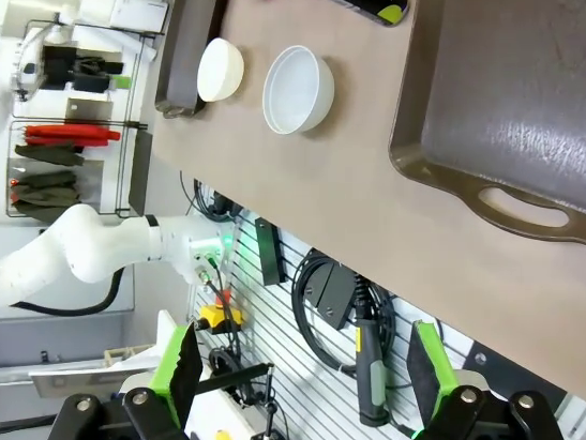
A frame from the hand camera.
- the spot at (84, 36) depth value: 282.3 centimeters.
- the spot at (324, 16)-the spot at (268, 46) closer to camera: The spot at (324, 16).
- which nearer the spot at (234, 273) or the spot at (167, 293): The spot at (234, 273).
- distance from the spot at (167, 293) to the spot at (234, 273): 274.6 centimeters.
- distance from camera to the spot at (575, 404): 33.9 centimeters.
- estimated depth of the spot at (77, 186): 361.9 centimeters.
